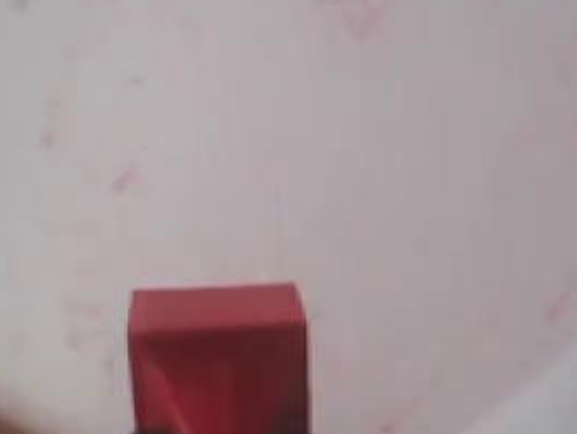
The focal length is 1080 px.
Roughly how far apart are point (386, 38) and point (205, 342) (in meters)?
0.115

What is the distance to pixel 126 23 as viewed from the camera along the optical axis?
0.766 feet

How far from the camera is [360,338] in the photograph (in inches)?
8.61

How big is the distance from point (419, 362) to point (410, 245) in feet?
0.076

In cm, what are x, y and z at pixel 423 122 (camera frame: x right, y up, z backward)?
(2.6, 1.8, -21.2)

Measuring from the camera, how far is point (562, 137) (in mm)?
204

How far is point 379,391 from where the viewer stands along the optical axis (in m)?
0.218

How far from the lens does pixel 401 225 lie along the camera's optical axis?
0.704ft

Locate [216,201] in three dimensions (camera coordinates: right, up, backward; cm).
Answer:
(-1.5, 0.3, -22.9)

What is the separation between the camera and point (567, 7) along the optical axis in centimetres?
20.3

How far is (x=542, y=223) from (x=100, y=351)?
0.100 m

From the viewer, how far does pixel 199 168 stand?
0.753 ft

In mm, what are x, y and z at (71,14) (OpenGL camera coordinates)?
(-48, 44, -238)

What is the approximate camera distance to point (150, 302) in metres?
0.121

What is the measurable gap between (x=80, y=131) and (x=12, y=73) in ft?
0.072

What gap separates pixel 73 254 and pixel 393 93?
0.081 meters

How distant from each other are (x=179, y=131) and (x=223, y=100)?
0.012 metres

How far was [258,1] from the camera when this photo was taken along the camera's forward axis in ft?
0.730
